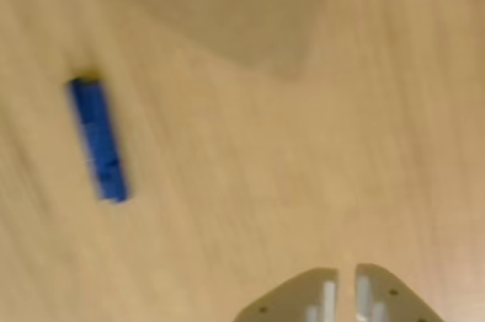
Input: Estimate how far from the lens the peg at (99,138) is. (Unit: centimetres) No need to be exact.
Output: 20 cm or so.
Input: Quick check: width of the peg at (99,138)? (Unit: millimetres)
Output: I'd say 12 mm.
